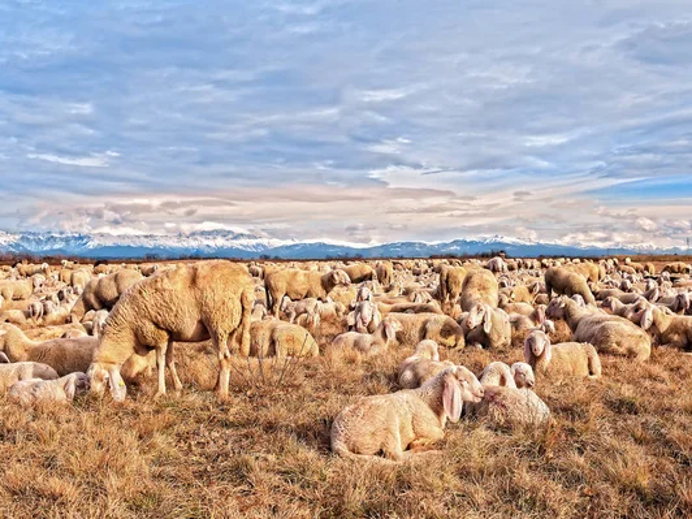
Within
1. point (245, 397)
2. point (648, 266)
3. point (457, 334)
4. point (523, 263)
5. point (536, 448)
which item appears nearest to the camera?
point (536, 448)

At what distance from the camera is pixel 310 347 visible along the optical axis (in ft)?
39.7

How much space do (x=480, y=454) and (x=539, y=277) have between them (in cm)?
3131

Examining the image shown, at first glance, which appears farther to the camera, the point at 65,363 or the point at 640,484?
the point at 65,363

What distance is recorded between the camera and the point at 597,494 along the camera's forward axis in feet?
17.3

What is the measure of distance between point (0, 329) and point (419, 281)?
1023 inches

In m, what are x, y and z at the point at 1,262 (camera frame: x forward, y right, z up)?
(65.76, -38.04, -0.30)

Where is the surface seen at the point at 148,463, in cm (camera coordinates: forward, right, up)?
(587, -195, -202)

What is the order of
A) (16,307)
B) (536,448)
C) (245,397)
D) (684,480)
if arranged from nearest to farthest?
(684,480)
(536,448)
(245,397)
(16,307)

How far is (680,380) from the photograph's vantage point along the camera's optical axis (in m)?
9.41

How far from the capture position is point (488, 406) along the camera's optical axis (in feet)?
23.8

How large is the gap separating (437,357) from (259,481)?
204 inches

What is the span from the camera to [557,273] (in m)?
22.5

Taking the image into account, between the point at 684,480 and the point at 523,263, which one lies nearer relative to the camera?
the point at 684,480

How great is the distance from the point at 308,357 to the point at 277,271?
1074 cm

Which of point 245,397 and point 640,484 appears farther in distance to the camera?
point 245,397

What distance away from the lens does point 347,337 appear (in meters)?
12.4

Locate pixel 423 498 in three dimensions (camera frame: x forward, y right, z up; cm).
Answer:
(507, 67, -206)

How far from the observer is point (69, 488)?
5161mm

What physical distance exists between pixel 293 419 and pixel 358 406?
109 centimetres

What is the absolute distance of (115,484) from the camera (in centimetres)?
521

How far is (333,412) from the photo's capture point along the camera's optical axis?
7.30m

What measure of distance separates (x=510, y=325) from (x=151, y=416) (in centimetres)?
946
